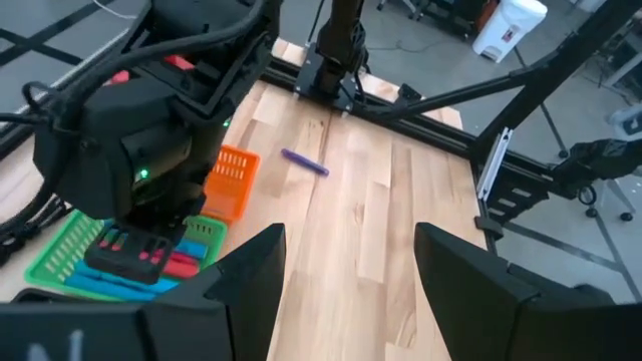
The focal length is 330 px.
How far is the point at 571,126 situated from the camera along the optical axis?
123.79 inches

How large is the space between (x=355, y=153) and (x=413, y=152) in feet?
0.47

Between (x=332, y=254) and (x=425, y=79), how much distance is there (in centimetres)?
260.1

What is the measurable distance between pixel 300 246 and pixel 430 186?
30.8cm

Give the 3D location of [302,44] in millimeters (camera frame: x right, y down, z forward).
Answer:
(-155, -1010, 2357)

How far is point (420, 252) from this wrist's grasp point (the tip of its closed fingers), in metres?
0.02

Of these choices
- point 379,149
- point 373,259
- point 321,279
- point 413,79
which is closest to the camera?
point 321,279

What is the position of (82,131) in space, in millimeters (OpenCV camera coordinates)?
(-130, -28, 173)

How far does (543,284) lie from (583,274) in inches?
94.69

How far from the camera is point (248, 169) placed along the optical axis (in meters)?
0.46

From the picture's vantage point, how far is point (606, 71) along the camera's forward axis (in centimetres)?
421.6

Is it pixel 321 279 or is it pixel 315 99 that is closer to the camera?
pixel 321 279

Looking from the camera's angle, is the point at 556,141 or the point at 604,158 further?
the point at 556,141

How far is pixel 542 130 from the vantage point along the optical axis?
2.88m

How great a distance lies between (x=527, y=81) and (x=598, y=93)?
15.392 ft

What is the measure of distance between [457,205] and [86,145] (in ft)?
1.97

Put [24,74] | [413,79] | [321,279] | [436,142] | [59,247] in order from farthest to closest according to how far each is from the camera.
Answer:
[413,79] → [24,74] → [436,142] → [321,279] → [59,247]

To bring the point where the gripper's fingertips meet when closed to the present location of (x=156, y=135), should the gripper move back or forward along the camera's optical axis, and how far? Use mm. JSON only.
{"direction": "forward", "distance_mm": 88}

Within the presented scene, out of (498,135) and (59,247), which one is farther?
(498,135)

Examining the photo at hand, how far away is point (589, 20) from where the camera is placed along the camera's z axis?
0.50 meters

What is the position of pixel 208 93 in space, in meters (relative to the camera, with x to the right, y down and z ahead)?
(-0.077, -0.060, 0.215)

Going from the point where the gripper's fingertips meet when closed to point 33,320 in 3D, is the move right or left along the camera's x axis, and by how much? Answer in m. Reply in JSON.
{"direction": "left", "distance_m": 0.041}

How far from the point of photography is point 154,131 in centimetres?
19.7

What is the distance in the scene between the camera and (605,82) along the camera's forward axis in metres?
4.16

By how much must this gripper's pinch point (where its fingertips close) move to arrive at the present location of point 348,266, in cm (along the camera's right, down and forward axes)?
(2.6, 10.0, 35.8)

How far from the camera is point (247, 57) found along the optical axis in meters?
0.22

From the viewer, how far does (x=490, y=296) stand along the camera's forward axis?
0.219 ft
